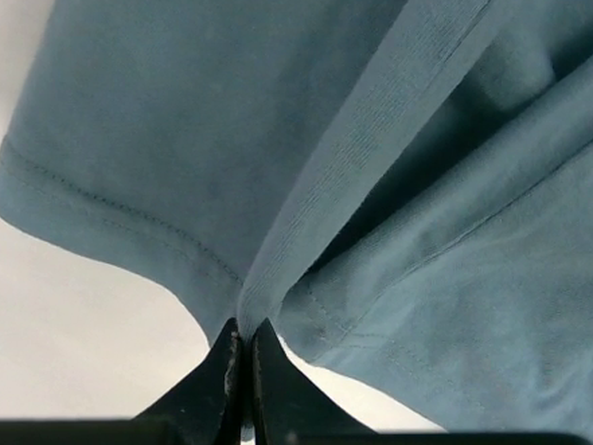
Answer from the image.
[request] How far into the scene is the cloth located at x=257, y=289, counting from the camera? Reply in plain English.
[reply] From the viewpoint of this photo, the cloth located at x=257, y=289 is 0.146 m away.
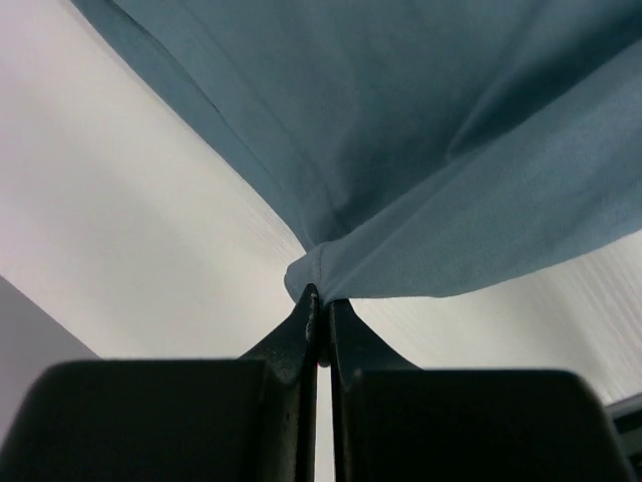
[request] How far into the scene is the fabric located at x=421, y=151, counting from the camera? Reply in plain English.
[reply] From the viewpoint of this photo, the fabric located at x=421, y=151 is 0.211 m away.
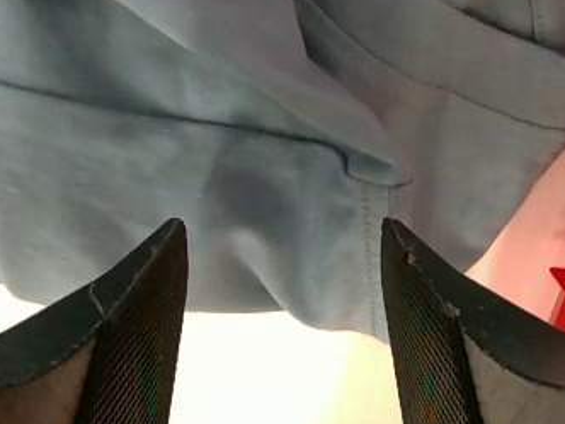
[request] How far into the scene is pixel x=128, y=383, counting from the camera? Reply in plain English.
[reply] From the viewpoint of this photo, pixel x=128, y=383 is 0.095 m away.
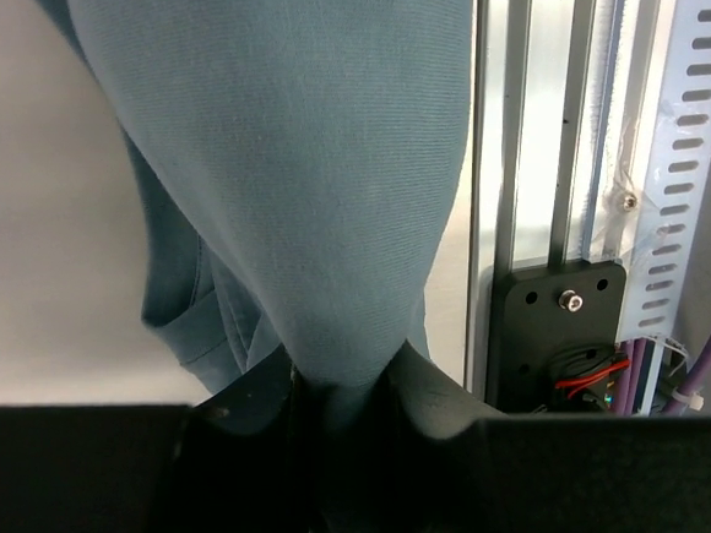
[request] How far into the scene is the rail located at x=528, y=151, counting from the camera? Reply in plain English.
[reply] From the viewpoint of this photo, the rail located at x=528, y=151 is 0.213 m away.
